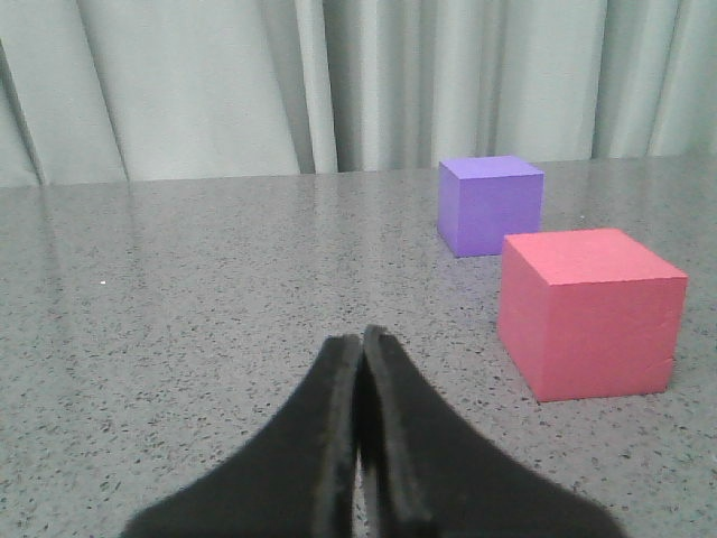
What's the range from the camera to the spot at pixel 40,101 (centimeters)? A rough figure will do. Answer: 59
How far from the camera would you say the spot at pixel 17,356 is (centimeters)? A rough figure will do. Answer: 30
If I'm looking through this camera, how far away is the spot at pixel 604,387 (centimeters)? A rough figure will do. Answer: 25
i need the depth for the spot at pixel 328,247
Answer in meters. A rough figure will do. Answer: 0.43
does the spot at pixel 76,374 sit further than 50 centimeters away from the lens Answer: no
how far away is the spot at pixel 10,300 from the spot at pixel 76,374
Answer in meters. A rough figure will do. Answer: 0.12
